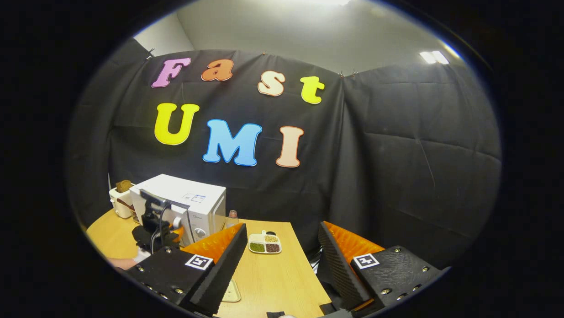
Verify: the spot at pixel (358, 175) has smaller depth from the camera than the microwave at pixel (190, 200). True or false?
false

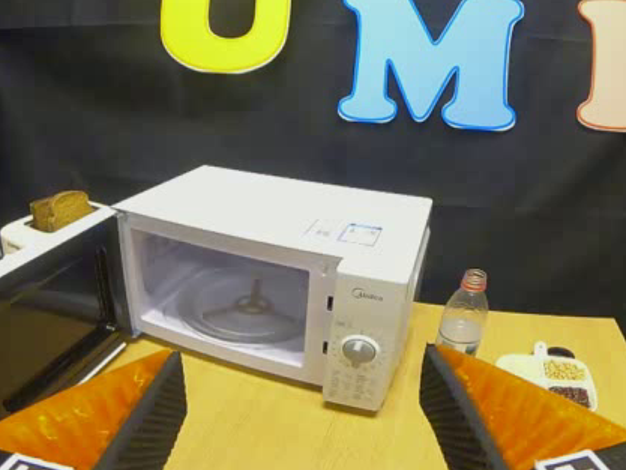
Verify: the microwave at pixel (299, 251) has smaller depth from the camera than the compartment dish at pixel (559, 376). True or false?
true

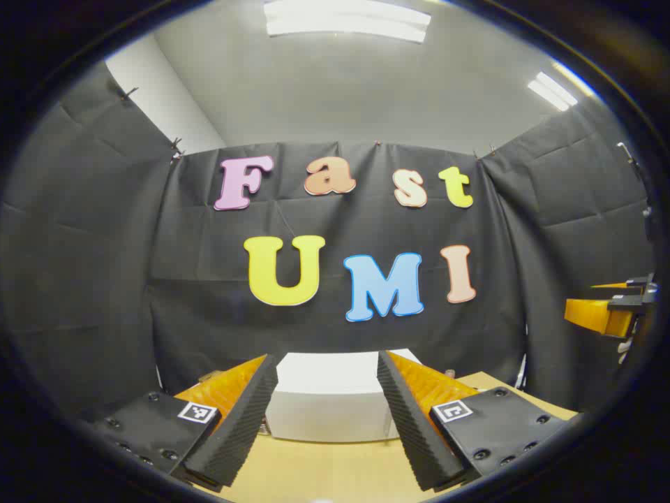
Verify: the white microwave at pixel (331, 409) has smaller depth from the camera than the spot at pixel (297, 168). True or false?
true

